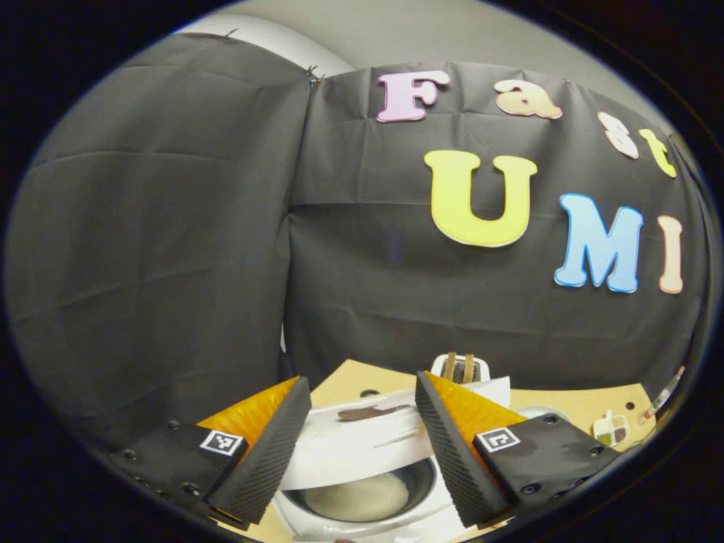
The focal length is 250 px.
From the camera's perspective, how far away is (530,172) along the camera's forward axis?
53.3 centimetres

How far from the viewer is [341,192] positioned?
835 millimetres

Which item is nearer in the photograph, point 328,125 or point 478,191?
point 478,191

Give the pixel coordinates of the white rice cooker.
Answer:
(364, 521)

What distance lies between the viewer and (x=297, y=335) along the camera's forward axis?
0.987 metres

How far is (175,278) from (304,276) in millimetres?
490

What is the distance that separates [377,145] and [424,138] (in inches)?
6.94

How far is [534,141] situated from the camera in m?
0.505

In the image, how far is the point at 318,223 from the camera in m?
0.878

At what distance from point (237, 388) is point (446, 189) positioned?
3.678 ft

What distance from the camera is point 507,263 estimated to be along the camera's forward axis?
23.98 inches

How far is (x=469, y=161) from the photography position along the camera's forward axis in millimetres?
615

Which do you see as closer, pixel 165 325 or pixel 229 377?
pixel 165 325

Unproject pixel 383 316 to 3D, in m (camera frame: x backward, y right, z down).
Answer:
(-0.799, 0.073, 0.172)

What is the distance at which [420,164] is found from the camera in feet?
2.297

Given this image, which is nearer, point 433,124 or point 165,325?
point 165,325

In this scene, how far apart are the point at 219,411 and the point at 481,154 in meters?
1.415

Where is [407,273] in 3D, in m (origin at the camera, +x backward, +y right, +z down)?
(-0.748, 0.144, 0.007)
